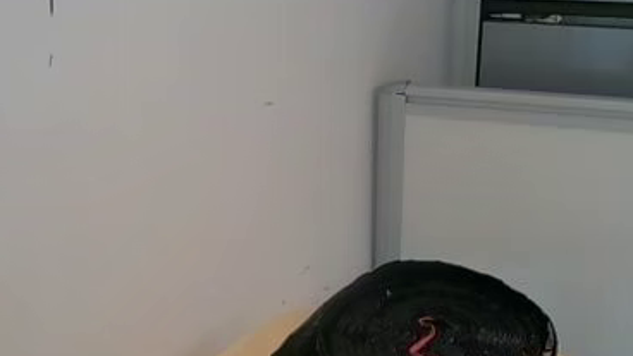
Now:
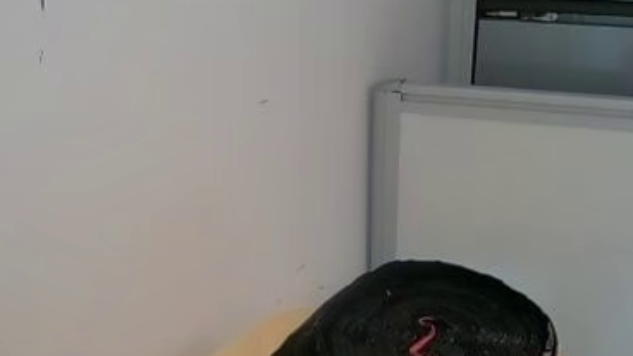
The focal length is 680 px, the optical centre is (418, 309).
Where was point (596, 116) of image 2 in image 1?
[599, 117]
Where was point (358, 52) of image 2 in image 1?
[363, 54]
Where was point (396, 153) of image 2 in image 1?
[400, 155]
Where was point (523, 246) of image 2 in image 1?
[527, 248]
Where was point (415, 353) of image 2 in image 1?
moved
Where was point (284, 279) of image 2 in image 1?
[289, 280]
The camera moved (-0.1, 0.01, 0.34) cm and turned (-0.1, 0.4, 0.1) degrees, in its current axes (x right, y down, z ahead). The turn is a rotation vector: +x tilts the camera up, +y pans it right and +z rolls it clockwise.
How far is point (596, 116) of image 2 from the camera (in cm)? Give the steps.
Same point in image 1: (599, 117)
Lens distortion: small
With the camera's turn undone = (599, 117) rotated by (0.1, -0.4, -0.1) degrees = (594, 116)
Shift in x = 594 - 596 = -2 px, too small to triangulate
Estimated depth: about 73.5 cm
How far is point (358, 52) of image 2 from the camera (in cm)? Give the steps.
Same point in image 1: (363, 54)
Lens distortion: small
With the camera's turn undone = (363, 54) rotated by (0.1, -0.4, -0.1) degrees = (358, 53)
Shift in y = 53 - 52 = 1 px, too small to triangulate
Estimated depth: about 72.4 cm
